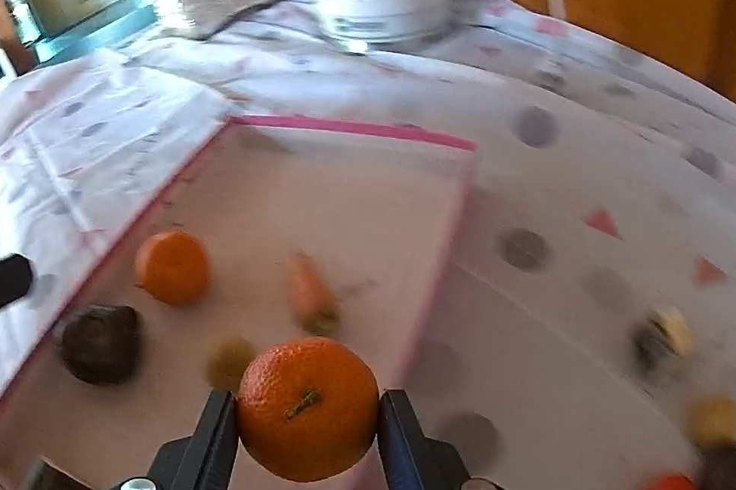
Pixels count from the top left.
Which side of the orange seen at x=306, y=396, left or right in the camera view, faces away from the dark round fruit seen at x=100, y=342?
Right

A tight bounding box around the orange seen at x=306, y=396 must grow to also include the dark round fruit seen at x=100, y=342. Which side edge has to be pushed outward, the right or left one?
Left

